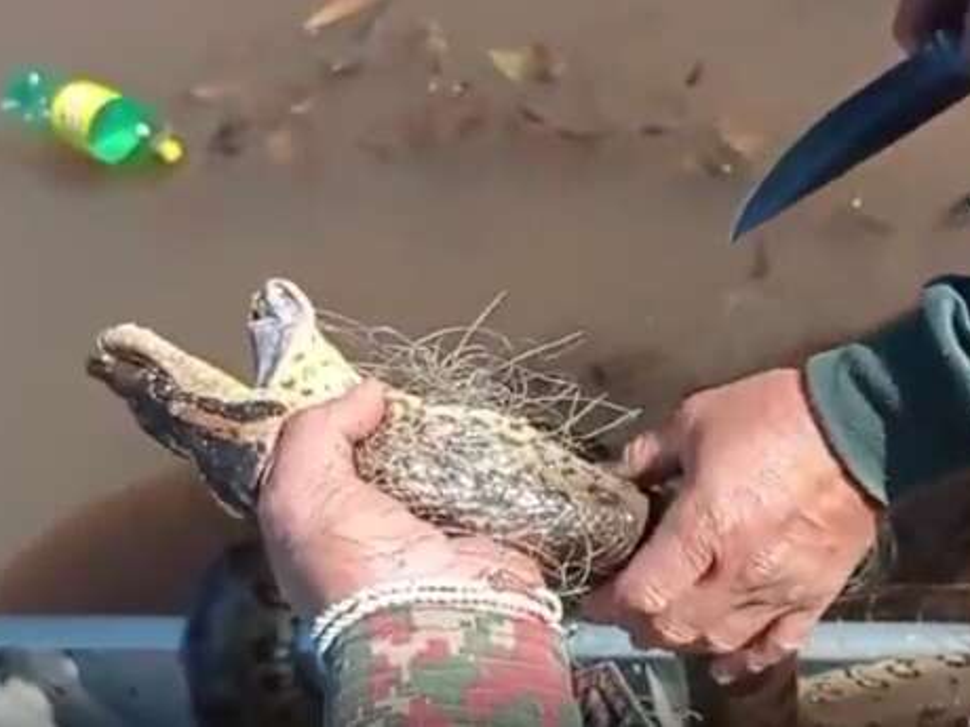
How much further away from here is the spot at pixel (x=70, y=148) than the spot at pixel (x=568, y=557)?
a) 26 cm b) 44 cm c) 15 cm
b)
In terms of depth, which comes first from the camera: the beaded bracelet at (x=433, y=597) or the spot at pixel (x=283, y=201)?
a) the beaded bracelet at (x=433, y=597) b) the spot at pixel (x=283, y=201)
a)
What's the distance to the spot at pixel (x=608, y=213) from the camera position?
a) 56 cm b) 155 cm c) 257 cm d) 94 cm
b)
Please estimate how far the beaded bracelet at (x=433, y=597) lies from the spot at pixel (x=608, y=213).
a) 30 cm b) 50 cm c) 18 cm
b)
